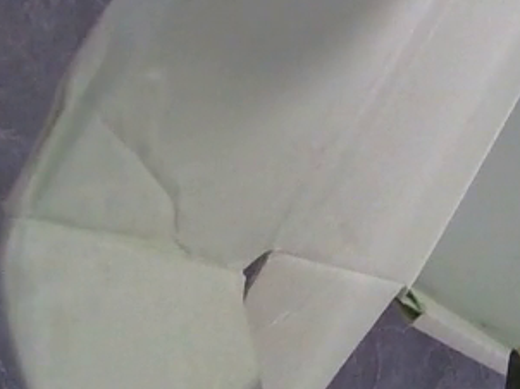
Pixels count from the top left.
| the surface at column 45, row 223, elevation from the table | 16.1 centimetres |
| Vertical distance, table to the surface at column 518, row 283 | 0.0 centimetres |
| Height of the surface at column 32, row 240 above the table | 16.2 centimetres |
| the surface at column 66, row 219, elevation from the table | 15.9 centimetres |
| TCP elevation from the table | 12.0 centimetres |
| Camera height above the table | 21.2 centimetres |
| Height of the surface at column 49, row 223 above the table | 16.1 centimetres |
